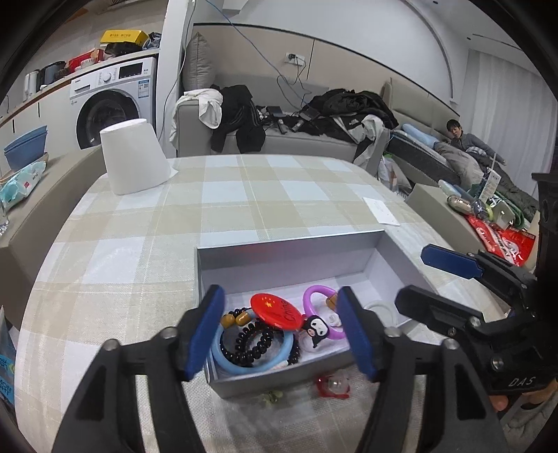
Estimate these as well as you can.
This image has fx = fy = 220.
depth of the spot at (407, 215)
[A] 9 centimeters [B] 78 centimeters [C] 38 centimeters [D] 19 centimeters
[C]
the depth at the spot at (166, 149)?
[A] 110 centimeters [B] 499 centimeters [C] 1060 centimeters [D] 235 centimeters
[A]
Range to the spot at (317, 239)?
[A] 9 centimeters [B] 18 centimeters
[B]
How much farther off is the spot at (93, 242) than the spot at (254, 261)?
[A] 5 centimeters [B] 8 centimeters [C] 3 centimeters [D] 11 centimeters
[C]
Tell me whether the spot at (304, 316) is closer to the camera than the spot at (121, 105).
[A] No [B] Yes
[B]
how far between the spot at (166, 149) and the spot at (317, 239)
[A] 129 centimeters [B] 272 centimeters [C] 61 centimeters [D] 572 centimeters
[A]
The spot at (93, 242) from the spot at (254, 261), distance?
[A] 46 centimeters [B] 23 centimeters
[B]
